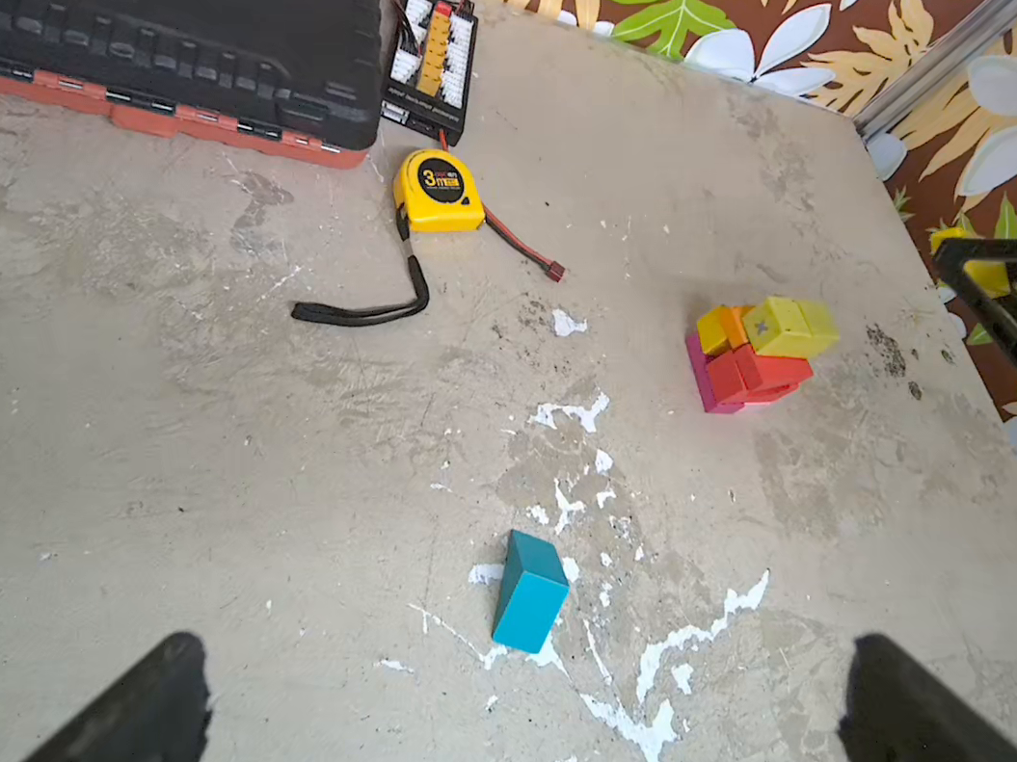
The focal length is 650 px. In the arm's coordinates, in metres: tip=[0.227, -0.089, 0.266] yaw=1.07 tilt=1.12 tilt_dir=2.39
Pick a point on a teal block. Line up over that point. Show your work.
Teal block: at (533, 590)
Spot straight below the gripper: (255, 749)
Error right in the picture: about 0.123 m
Error up in the picture: about 0.066 m
Picture right, in the arm's axes = (cos(yaw), sin(yaw)) = (cos(1.07), sin(1.07)) = (0.480, 0.877)
Picture up, in the arm's axes = (-sin(yaw), cos(yaw)) = (-0.877, 0.480)
Move = error right * picture right + error up * picture up = 0.123 * (0.480, 0.877) + 0.066 * (-0.877, 0.480) = (0.001, 0.140) m
Goal = tip + move = (0.227, -0.089) + (0.001, 0.140) = (0.228, 0.051) m
Distance to move = sqrt(0.001^2 + 0.140^2) = 0.140 m
Already lined up (within 0.02 m)? 0.140 >= 0.02, so no
